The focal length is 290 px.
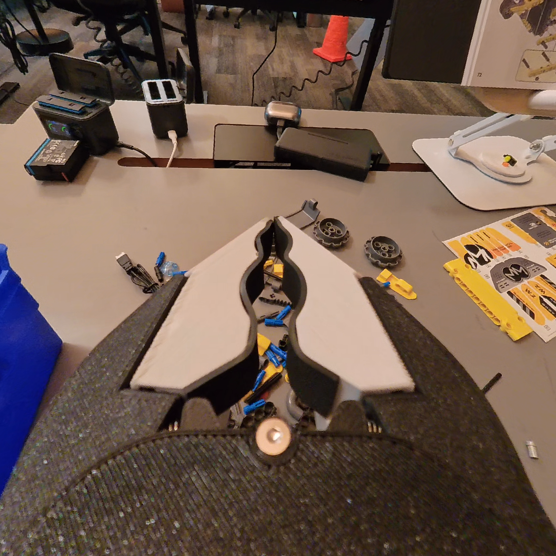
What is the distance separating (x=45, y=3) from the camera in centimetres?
281.2

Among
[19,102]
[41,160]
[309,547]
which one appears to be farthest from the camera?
[19,102]

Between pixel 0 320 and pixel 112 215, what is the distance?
17.8 centimetres

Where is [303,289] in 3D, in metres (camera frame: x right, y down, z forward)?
(0.008, 0.003, 0.098)

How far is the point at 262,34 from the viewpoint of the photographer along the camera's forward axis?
2.86m

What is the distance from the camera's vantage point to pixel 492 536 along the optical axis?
4.5 cm

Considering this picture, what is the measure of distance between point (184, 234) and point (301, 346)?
0.852ft

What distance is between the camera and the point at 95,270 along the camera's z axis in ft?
0.89

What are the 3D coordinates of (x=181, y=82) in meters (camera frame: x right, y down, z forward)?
(-0.138, -0.281, 0.397)

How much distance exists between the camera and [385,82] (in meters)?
2.39

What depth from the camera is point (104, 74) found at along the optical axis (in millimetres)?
333

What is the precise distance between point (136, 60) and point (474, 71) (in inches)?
113.00

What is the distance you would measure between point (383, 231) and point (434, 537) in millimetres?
320

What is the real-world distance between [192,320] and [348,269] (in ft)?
0.17

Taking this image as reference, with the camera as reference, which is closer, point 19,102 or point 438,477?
point 438,477

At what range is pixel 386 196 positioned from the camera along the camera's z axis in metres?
0.37

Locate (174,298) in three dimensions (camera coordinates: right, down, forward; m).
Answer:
(-0.031, 0.006, 0.088)

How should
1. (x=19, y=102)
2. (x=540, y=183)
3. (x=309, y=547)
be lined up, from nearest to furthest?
(x=309, y=547), (x=540, y=183), (x=19, y=102)

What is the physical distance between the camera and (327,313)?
3.29 inches

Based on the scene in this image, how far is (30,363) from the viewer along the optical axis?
0.19 metres

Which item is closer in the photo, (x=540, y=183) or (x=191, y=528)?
(x=191, y=528)

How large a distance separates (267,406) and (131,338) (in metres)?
0.16
